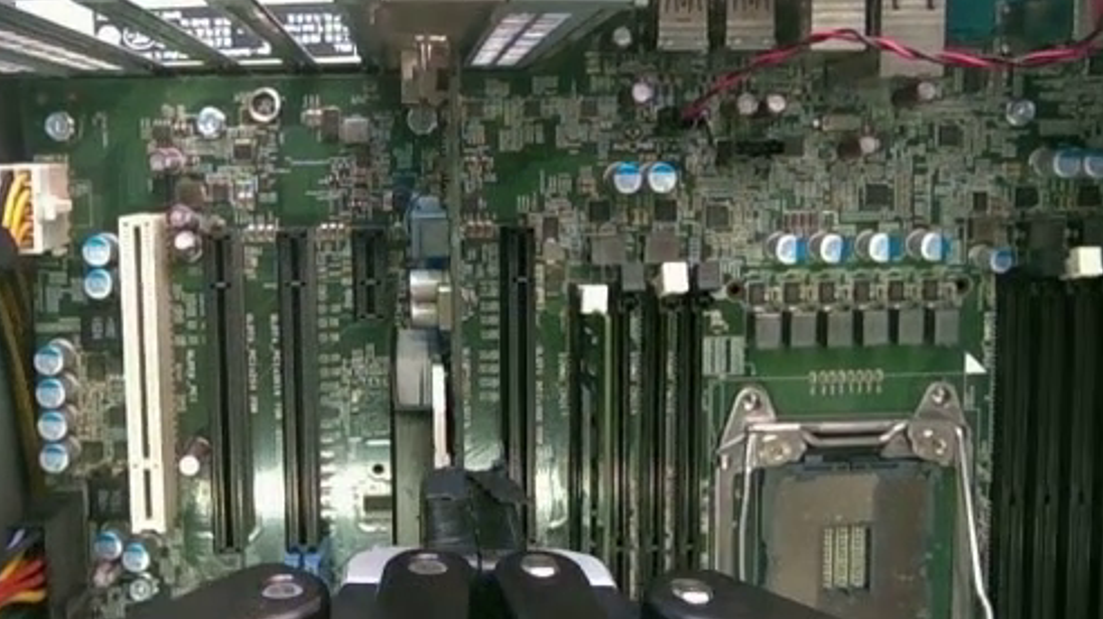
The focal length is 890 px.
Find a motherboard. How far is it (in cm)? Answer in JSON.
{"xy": [705, 321], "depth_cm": 25.0}
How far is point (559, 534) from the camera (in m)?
0.251
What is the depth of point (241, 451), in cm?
24.8
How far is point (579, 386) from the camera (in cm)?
25.0
